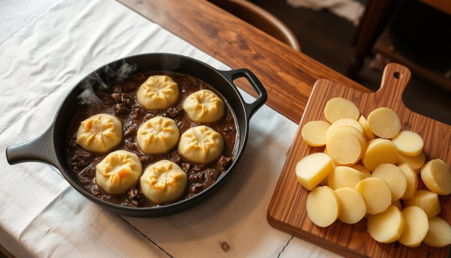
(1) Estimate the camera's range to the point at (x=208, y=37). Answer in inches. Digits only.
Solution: 40.2
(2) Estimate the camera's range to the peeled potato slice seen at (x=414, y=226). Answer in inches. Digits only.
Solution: 30.6
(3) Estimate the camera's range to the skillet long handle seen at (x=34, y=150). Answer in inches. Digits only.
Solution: 30.7
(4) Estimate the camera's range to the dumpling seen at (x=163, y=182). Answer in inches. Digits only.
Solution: 31.3
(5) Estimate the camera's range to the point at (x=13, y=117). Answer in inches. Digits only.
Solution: 35.9
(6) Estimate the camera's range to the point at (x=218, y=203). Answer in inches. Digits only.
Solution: 33.2
